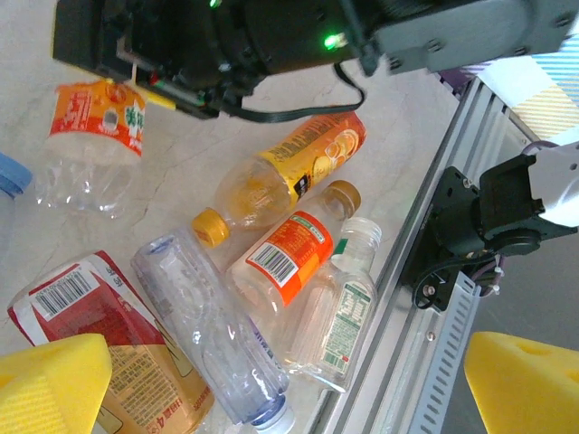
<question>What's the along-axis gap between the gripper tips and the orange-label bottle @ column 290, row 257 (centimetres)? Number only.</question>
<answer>18.3</answer>
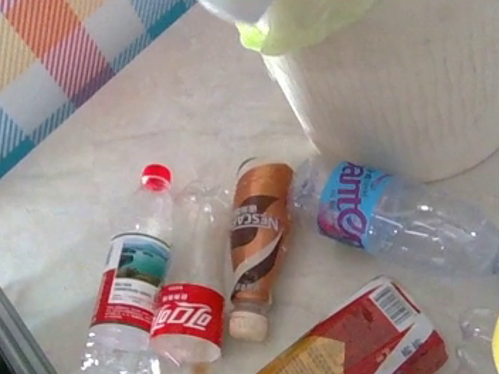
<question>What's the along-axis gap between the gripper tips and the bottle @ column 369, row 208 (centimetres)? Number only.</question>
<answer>30.6</answer>
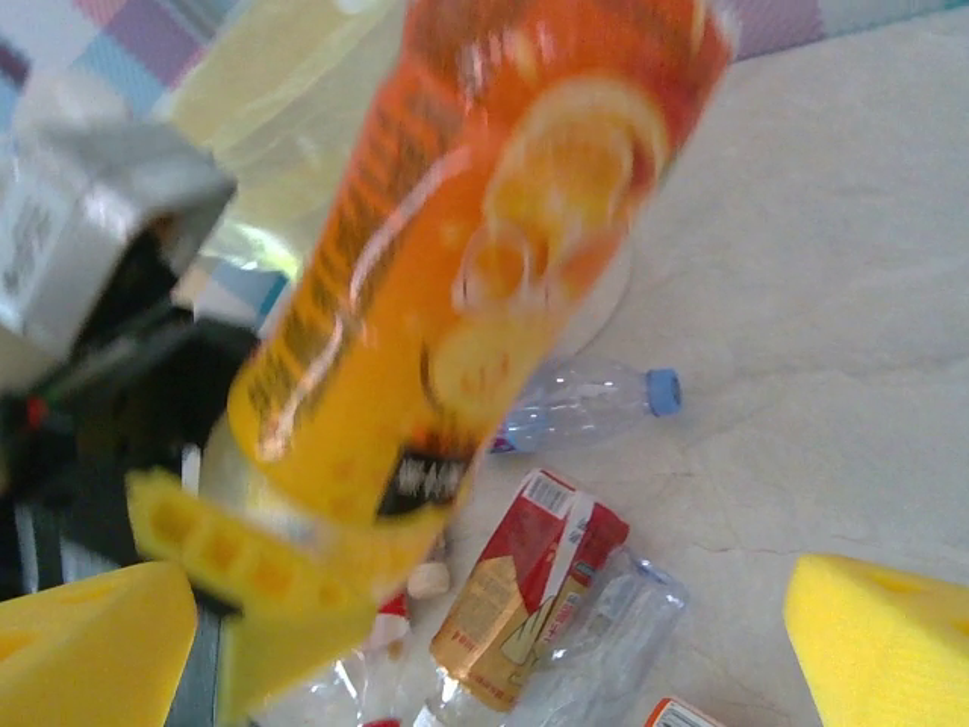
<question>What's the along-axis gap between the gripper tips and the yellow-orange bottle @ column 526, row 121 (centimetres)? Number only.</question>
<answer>3.9</answer>
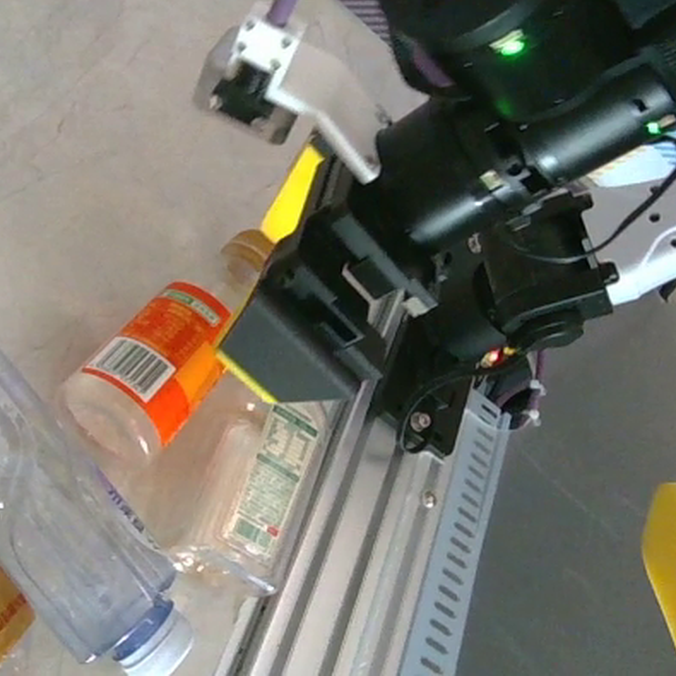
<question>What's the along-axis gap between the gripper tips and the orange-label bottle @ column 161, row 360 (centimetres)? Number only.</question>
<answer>20.4</answer>
